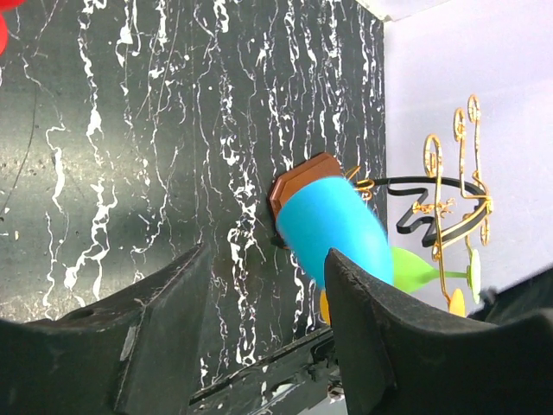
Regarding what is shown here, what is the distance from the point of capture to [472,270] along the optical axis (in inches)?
17.57

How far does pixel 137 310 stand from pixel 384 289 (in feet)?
0.21

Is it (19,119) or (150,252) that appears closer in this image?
(19,119)

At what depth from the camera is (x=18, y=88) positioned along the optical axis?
30.6 centimetres

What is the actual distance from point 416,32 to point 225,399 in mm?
933

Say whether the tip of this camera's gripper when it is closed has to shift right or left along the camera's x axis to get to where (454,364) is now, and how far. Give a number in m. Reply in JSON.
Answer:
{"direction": "right", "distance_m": 0.029}

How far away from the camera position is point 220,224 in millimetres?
478

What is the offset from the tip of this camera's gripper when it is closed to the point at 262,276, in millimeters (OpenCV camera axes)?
(-11, 87, 392)

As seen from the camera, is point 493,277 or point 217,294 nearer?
point 217,294

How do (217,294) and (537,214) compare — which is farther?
(537,214)

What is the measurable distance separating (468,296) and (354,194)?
2.175 feet

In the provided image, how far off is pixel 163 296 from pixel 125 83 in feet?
1.18

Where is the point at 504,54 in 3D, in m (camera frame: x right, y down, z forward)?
(0.516, -0.344, 0.738)

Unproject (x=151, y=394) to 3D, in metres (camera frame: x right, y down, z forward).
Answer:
(-0.028, 0.043, 0.079)

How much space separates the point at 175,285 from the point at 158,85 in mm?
372

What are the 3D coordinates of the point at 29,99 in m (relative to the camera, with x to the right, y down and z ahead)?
(-0.224, -0.103, 0.312)

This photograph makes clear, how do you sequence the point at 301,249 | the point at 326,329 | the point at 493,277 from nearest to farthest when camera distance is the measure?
the point at 301,249 < the point at 326,329 < the point at 493,277

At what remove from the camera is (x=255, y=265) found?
0.53 metres

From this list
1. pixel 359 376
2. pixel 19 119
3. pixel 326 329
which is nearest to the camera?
pixel 359 376

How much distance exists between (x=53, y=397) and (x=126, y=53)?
1.345 ft

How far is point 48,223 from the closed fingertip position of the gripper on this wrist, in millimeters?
275

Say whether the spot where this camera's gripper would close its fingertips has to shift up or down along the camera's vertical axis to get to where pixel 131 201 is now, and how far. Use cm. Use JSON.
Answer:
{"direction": "up", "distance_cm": 2.8}

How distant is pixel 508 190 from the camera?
0.73m

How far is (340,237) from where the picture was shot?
0.867 ft

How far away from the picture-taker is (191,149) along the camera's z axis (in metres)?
0.44

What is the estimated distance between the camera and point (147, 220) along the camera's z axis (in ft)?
1.31

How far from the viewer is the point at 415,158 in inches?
34.08
